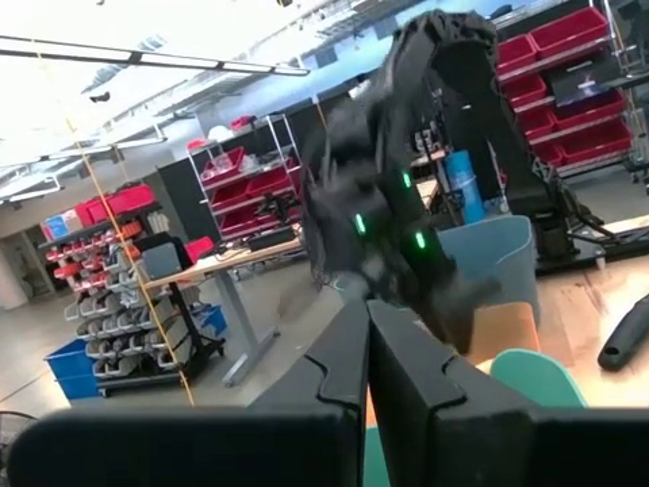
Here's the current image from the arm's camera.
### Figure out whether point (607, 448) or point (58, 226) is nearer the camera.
Pretty sure it's point (607, 448).

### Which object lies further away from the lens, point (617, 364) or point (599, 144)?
Farther: point (599, 144)

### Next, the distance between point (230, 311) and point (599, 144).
It comes to 3.20m.

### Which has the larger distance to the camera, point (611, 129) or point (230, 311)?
Point (611, 129) sits farther back.

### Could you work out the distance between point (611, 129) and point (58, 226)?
I'd say 4.21m.

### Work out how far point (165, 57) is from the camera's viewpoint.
Estimated at 3.87m.

